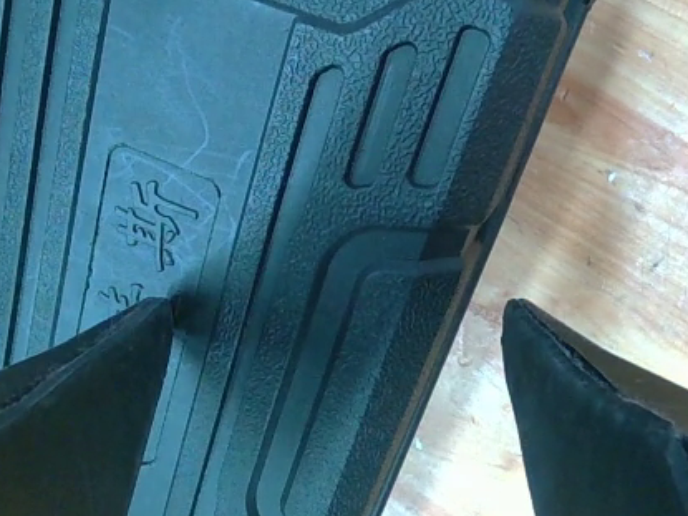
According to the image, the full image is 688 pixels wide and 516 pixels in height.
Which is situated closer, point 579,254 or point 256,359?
point 256,359

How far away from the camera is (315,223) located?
134 mm

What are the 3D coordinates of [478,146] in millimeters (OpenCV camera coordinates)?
(26, -21, 122)

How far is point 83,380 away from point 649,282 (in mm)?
151

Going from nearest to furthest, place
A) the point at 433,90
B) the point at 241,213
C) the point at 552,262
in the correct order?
the point at 433,90 → the point at 241,213 → the point at 552,262

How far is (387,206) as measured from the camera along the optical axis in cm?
12.9

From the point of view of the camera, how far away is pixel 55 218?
155mm

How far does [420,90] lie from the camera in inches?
4.72

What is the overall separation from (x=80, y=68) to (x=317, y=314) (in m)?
0.075

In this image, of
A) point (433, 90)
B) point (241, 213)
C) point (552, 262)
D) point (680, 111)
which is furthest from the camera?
point (552, 262)

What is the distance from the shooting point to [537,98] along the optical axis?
12.2 cm

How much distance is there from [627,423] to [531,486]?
52 millimetres

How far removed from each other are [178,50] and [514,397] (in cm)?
10.3

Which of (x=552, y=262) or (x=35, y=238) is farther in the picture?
(x=552, y=262)

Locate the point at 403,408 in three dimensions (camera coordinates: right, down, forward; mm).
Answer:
(13, 34, 145)

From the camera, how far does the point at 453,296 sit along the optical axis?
136 mm

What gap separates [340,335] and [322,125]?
0.147ft

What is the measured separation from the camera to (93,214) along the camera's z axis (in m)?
0.151

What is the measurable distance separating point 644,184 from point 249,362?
0.382 feet

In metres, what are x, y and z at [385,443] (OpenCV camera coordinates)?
(0.010, 0.042, 0.148)

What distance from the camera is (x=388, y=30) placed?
118 millimetres

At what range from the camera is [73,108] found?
144 millimetres

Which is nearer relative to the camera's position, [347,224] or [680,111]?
[347,224]
